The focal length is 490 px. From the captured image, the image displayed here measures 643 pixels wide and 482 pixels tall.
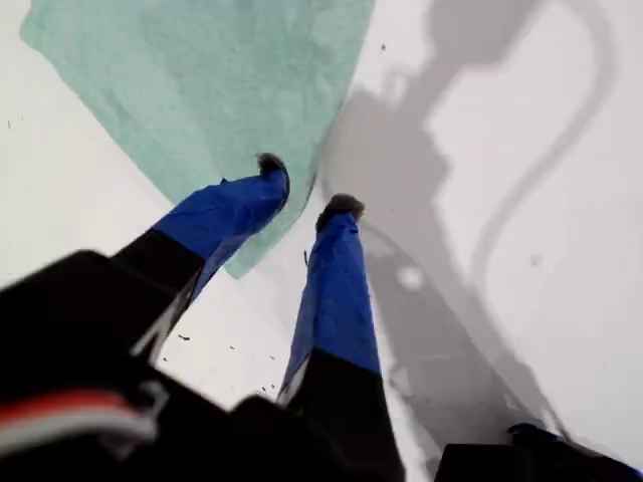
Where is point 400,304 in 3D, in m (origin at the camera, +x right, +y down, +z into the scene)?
(0.051, 0.040, 0.305)

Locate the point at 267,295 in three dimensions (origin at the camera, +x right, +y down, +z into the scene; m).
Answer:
(-0.035, 0.039, 0.346)

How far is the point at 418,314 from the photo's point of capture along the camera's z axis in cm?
30.1

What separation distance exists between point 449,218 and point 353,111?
8.3 centimetres

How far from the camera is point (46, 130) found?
398 millimetres

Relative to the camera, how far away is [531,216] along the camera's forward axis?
0.258 meters

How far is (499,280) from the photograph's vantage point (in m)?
0.274

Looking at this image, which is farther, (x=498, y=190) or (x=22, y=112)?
(x=22, y=112)

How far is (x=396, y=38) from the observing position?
0.888ft

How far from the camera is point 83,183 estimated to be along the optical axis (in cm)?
39.5

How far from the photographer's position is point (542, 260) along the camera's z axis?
0.261m

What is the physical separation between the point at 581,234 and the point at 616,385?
8.4 cm

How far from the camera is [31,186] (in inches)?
16.52

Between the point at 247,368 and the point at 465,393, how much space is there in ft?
0.515

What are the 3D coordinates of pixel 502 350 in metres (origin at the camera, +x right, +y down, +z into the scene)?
(0.106, 0.063, 0.283)

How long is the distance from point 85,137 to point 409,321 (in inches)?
11.02

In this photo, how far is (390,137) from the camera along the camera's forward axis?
284 millimetres

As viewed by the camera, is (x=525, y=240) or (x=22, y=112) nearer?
(x=525, y=240)

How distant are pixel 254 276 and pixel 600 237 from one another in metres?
0.212

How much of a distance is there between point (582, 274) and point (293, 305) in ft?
0.577

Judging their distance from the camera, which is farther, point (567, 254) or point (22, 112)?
point (22, 112)
